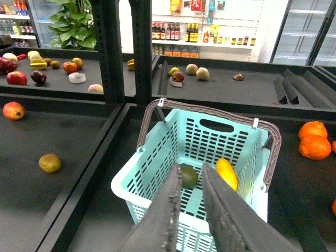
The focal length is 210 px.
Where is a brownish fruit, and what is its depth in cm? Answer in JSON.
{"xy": [50, 163], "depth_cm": 66.2}
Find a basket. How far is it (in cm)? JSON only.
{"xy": [216, 137], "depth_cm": 66.7}
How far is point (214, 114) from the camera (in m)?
0.430
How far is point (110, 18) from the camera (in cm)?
78.3
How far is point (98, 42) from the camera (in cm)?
81.4
